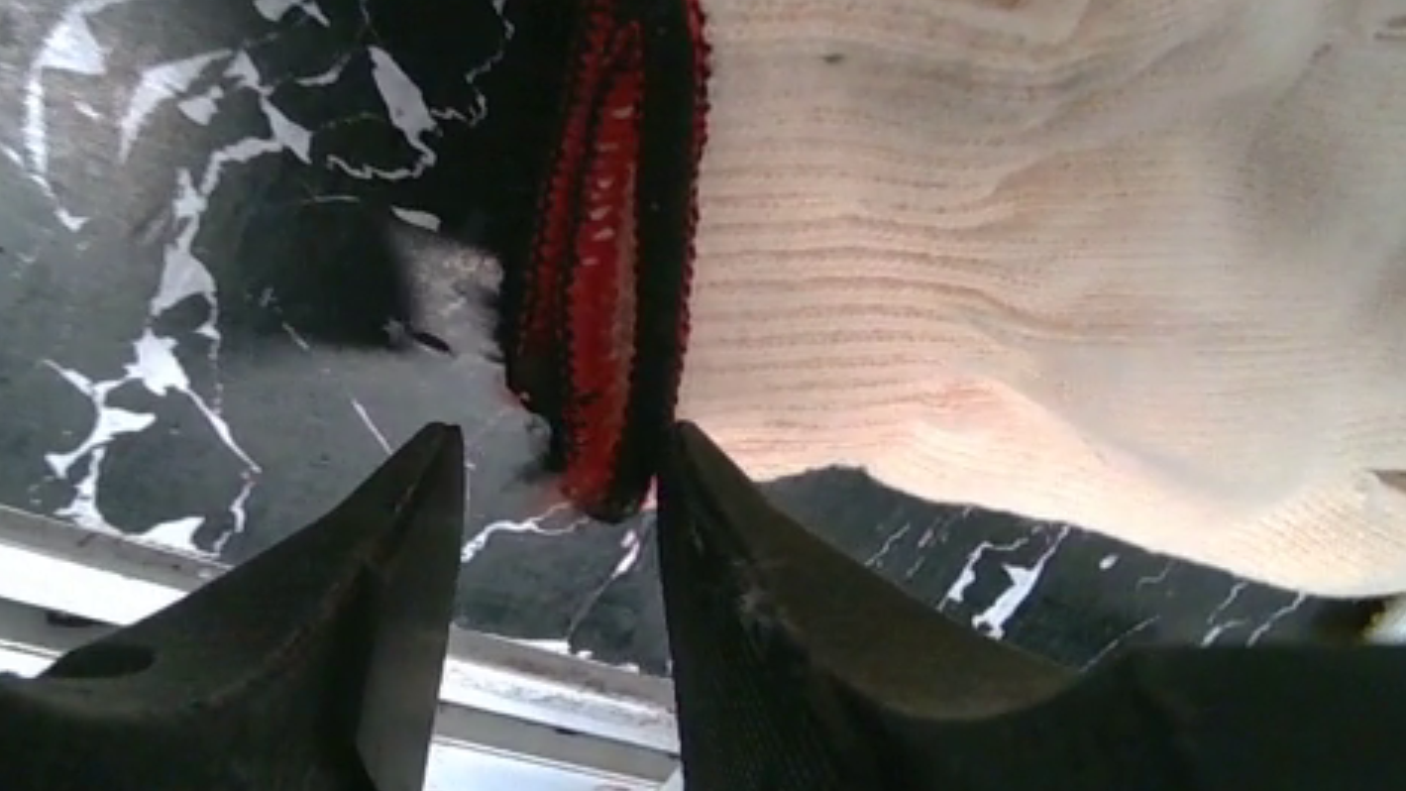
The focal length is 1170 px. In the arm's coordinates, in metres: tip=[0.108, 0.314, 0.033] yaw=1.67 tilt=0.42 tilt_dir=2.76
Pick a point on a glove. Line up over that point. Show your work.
Glove: at (1110, 224)
Spot straight below the gripper: (562, 451)
Gap right in the picture ≈ 0.074 m
Gap up in the picture ≈ 0.024 m
Picture right, in the arm's axes = (cos(yaw), sin(yaw)) = (cos(1.67), sin(1.67)) = (-0.099, 0.995)
Picture up, in the arm's axes = (-sin(yaw), cos(yaw)) = (-0.995, -0.099)
Move = gap right · picture right + gap up · picture up = 0.074 · (-0.099, 0.995) + 0.024 · (-0.995, -0.099) = (-0.031, 0.071) m
Target = tip + move = (0.108, 0.314) + (-0.031, 0.071) = (0.077, 0.385) m
Distance to move = √((-0.031)² + 0.071²) = 0.077 m
Lined up to begin with (within 0.02 m)? 0.077 ≥ 0.02, so no
